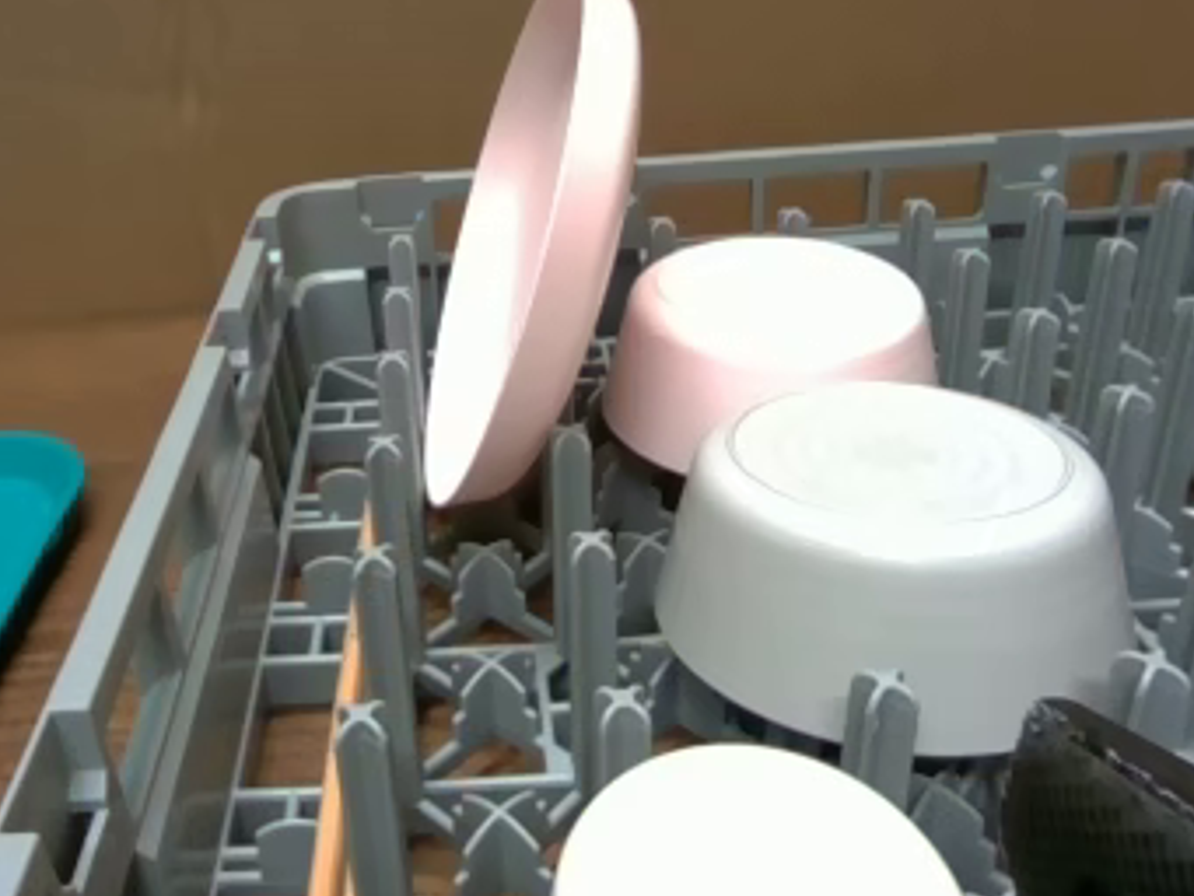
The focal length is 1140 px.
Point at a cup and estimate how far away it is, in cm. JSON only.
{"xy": [751, 873], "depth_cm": 15.7}
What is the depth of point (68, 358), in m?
0.60
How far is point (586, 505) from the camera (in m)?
0.32
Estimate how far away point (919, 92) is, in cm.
57.9
